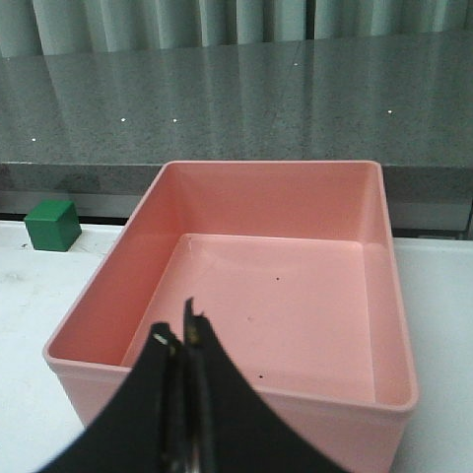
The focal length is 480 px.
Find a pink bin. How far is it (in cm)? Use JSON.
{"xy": [279, 245], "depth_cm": 57.8}
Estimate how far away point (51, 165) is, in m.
0.64
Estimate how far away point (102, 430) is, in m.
0.07
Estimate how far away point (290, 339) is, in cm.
45.5
